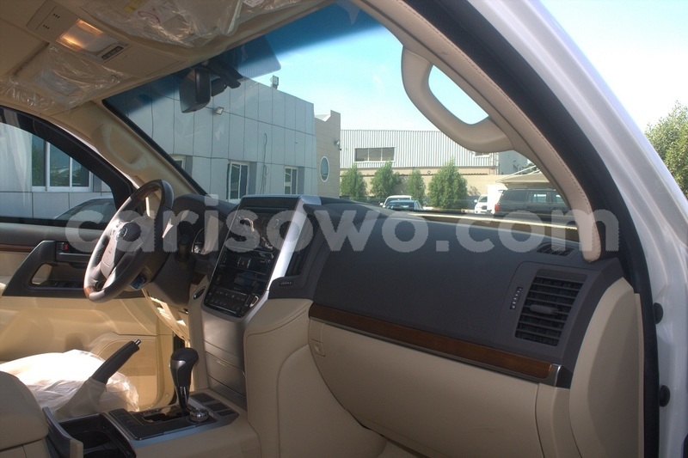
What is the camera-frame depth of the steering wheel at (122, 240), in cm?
151.2
